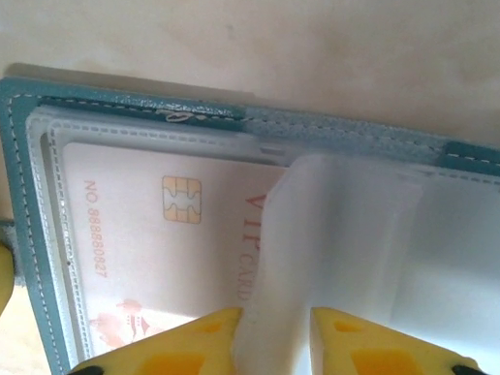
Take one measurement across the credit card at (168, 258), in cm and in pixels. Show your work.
Actual size ≈ 4.7 cm
Edge pixels: (66, 247), (255, 269)
Apparent size = sqrt((255 - 66)^2 + (269 - 247)^2) = 190 px
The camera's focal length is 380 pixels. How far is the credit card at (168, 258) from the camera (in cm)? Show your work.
Distance = focal length * actual size / apparent size = 380 * 4.7 / 190 = 9.4 cm
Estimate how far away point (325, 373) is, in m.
0.067
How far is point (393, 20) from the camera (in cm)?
7.4
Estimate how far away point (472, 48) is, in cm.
7.5
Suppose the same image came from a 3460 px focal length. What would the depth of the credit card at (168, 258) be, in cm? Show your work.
Distance = focal length * actual size / apparent size = 3460 * 4.7 / 190 = 85.6 cm
